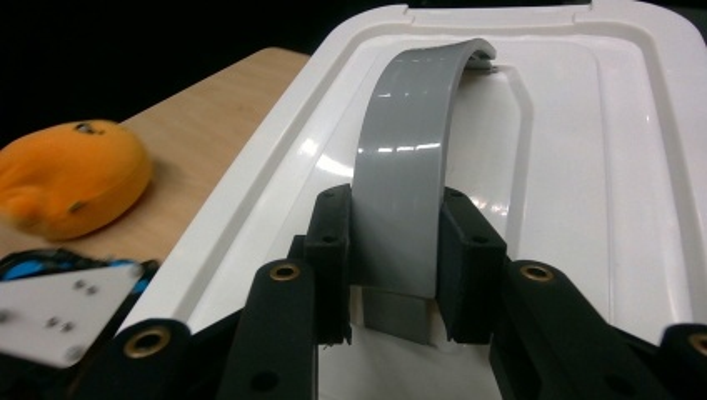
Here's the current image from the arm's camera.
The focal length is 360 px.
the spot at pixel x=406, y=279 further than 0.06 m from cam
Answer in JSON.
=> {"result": true}
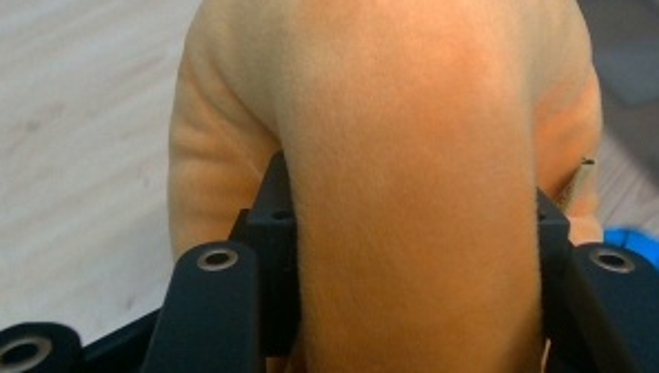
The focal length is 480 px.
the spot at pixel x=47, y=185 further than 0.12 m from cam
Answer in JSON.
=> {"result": true}
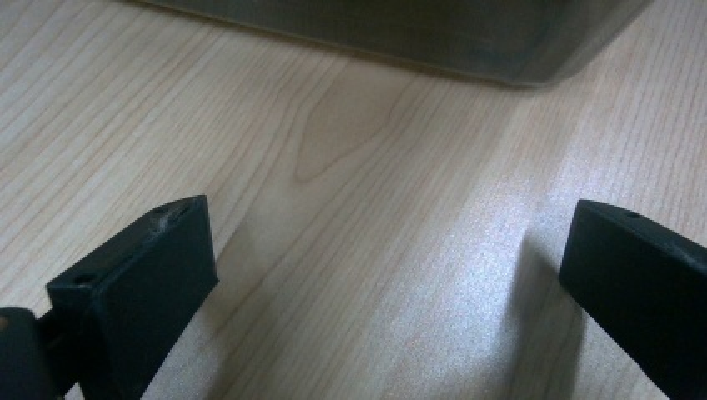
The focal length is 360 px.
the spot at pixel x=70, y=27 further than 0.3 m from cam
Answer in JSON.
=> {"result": false}
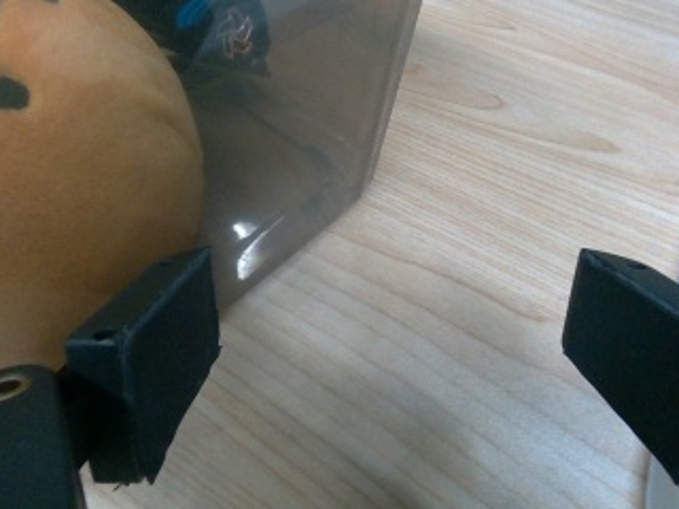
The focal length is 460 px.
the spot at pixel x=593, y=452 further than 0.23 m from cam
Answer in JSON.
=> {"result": false}
